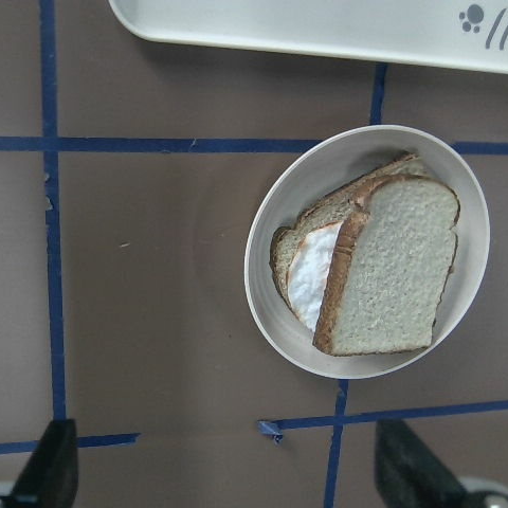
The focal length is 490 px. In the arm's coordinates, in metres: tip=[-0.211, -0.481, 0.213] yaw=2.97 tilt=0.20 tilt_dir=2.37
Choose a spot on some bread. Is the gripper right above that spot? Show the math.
Bread: pixel (396, 242)
Spot straight below the gripper: (153, 267)
Gap right in the image ≈ 0.173 m
Gap up in the image ≈ 0.018 m
Image right, in the arm's axes = (cos(yaw), sin(yaw)) = (cos(2.97), sin(2.97)) = (-0.985, 0.171)
Image up, in the arm's axes = (-sin(yaw), cos(yaw)) = (-0.171, -0.985)
Move = gap right · image right + gap up · image up = 0.173 · (-0.985, 0.171) + 0.018 · (-0.171, -0.985) = (-0.173, 0.012) m
Target = tip + move = (-0.211, -0.481) + (-0.173, 0.012) = (-0.384, -0.469) m
Length of the move = √((-0.173)² + 0.012²) = 0.173 m
Lined up (within 0.02 m)? 0.173 ≥ 0.02, so no
